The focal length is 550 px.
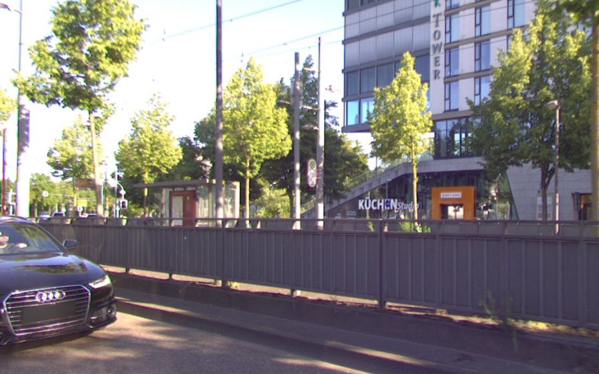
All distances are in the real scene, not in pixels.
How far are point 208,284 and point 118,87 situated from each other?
512cm

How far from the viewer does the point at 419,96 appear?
67.7 feet

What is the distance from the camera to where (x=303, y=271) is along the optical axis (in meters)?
6.72

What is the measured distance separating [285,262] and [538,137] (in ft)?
75.8

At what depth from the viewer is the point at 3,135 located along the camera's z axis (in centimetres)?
2034

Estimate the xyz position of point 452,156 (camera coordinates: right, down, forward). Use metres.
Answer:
(13.26, -2.61, 47.04)

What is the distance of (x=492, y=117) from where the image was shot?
92.4ft

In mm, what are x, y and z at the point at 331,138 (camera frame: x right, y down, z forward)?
(2489, -3582, 42077)

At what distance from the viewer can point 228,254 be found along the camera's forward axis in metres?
7.84

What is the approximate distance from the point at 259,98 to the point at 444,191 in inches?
973

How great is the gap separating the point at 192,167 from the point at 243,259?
136ft

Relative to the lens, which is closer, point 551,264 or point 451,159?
point 551,264

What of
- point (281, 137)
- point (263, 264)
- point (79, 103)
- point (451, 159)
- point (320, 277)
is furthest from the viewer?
point (451, 159)

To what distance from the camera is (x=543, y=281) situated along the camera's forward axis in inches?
177

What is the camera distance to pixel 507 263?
477 centimetres

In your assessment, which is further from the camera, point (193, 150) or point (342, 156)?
point (193, 150)

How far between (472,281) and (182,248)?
16.3 feet

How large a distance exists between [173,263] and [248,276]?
1.84 meters

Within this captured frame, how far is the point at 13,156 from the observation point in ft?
54.7

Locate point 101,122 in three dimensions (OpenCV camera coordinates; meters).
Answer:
(-4.14, -1.31, 12.35)

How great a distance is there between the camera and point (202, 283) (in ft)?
27.8

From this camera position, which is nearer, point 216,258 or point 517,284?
point 517,284

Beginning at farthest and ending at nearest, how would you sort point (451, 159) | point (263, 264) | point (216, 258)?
point (451, 159) → point (216, 258) → point (263, 264)
